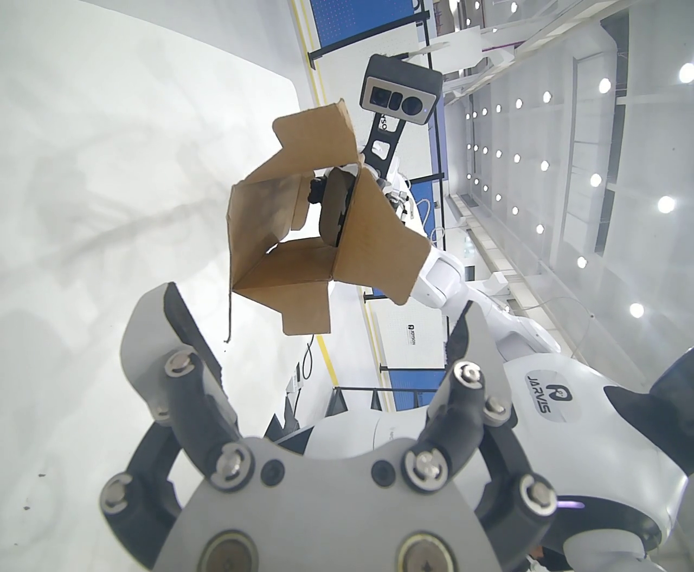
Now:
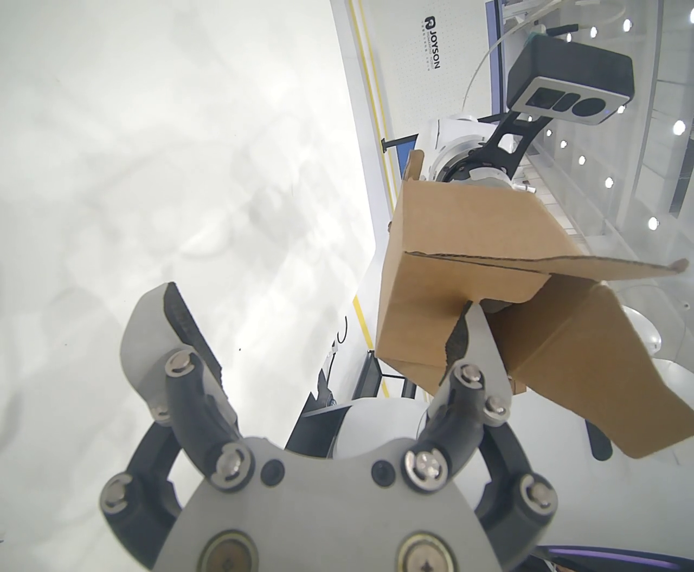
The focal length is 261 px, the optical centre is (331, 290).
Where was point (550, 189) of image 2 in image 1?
[490, 235]
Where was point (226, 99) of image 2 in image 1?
[223, 164]
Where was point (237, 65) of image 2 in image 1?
[231, 141]
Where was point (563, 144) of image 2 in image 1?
[498, 197]
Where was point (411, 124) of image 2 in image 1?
hidden
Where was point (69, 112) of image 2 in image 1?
[126, 170]
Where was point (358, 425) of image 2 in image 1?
[323, 437]
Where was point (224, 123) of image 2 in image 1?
[221, 181]
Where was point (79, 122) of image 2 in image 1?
[131, 177]
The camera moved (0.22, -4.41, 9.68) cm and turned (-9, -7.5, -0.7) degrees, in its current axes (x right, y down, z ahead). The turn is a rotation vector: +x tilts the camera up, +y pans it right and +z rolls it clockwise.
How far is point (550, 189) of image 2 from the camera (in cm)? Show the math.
Same point in image 1: (490, 235)
Lens distortion: too large to triangulate
Depth by eye ≈ 502.4 cm
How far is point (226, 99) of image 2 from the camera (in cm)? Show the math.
Same point in image 1: (223, 164)
Lens distortion: too large to triangulate
Depth by eye ≈ 27.5 cm
